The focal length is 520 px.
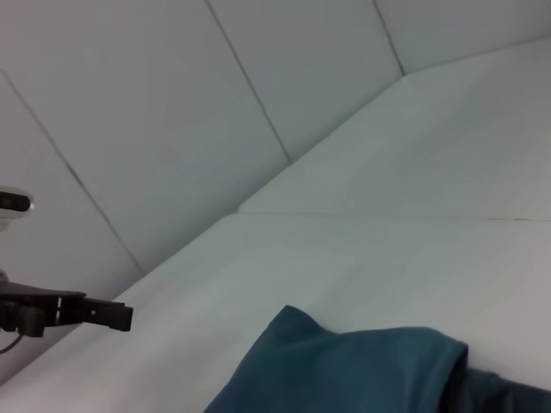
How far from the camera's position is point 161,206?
1017 millimetres

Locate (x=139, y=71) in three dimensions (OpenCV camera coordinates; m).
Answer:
(-0.260, -0.252, 0.964)

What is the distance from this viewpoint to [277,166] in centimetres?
114.2

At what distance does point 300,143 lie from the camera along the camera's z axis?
1.16 m

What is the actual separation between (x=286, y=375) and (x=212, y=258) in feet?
1.31

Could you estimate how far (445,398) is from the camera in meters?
0.37

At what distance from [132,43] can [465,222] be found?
67.7cm

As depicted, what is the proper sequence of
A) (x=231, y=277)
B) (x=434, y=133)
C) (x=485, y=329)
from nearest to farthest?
(x=485, y=329), (x=231, y=277), (x=434, y=133)

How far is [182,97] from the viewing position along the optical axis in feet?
3.32

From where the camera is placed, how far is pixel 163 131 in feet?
3.29

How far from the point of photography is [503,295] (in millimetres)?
457

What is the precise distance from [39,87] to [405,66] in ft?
2.69

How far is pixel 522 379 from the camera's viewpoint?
14.71 inches

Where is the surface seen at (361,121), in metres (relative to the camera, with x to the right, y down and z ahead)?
(0.175, -0.189, 1.132)

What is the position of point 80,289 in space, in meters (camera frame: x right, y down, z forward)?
(-0.361, 0.146, 0.949)

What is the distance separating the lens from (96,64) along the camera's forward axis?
92.5 centimetres

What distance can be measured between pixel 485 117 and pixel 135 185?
0.62 m

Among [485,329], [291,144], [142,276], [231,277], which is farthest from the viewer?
[291,144]

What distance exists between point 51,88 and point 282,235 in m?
0.47

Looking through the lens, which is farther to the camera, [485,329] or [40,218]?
[40,218]

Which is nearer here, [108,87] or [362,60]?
[108,87]

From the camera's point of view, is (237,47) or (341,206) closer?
(341,206)

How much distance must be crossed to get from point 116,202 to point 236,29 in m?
0.42
